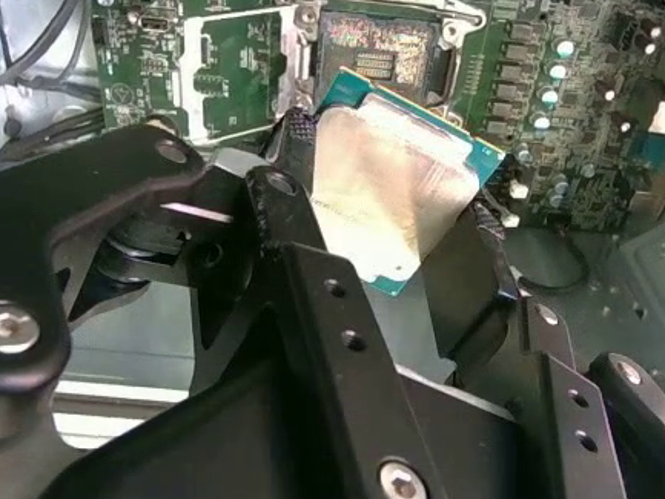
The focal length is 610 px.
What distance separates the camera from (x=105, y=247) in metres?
0.101

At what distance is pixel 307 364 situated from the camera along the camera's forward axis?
0.074 m

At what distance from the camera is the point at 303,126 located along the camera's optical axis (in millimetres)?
137

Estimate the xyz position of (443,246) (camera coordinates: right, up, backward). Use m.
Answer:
(0.027, 0.001, -0.150)

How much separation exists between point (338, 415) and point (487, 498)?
2.4 centimetres

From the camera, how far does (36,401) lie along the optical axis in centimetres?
6.1

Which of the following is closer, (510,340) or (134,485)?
(134,485)

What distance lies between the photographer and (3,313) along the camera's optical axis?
6.3cm

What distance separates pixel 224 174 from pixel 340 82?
3.7cm

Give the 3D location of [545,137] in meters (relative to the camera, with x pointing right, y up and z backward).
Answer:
(0.117, 0.062, -0.330)

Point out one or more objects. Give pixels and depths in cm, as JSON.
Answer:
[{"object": "cpu", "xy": [390, 188], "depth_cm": 14.1}]

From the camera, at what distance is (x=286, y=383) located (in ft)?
0.254

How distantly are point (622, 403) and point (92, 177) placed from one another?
93 millimetres

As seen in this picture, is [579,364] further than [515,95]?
No

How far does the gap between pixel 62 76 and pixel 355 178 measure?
258mm

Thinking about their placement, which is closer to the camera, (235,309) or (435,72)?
(235,309)

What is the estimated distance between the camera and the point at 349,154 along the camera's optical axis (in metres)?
0.139

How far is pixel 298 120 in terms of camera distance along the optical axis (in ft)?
0.455
